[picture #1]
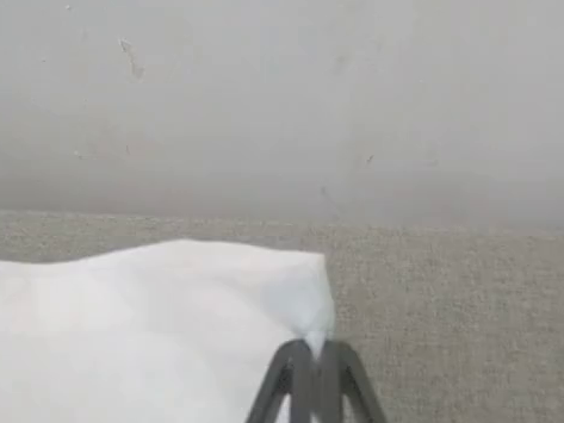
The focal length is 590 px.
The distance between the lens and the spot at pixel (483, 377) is 18.0 centimetres.
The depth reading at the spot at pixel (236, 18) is 28.6 centimetres.
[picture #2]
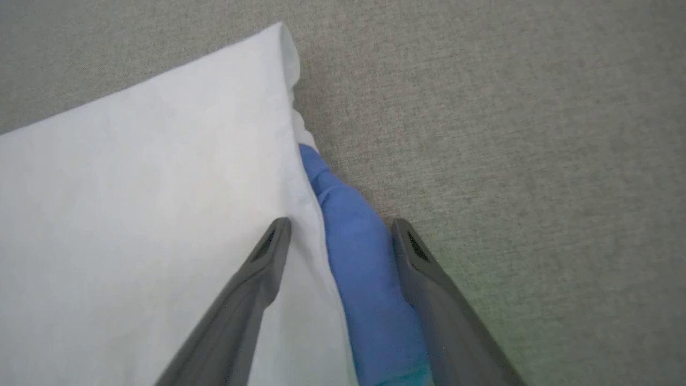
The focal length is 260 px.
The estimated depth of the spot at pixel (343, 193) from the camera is 10.1 centimetres.
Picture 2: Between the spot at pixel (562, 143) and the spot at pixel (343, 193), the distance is 8.9 centimetres.
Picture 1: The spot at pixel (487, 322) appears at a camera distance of 19.8 centimetres.
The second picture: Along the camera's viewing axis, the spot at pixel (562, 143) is 10.2 centimetres out.
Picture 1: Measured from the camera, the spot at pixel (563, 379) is 17.7 centimetres away.
